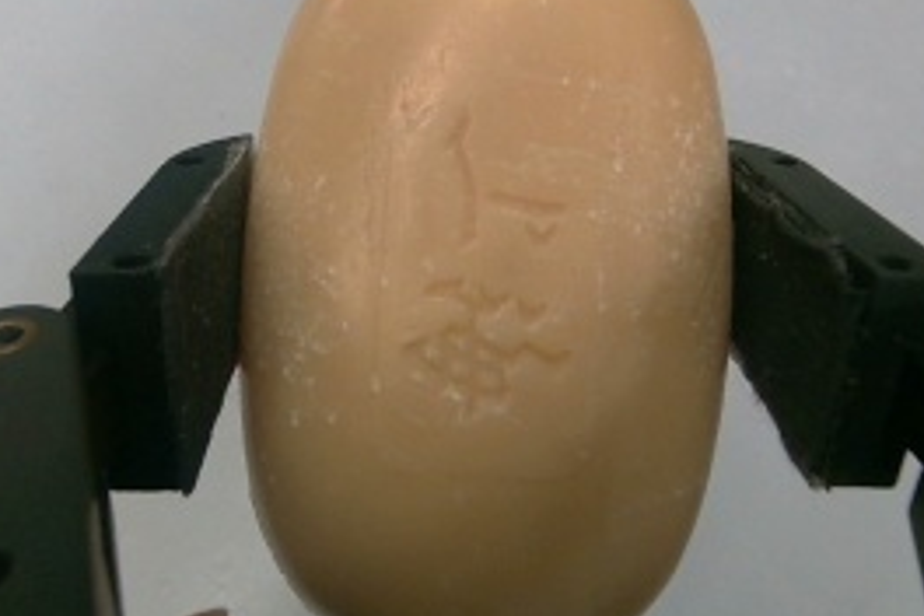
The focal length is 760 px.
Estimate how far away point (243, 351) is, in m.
0.094
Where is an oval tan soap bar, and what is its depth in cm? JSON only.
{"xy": [488, 236], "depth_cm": 8.2}
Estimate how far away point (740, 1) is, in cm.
23.3
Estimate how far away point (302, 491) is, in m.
0.084
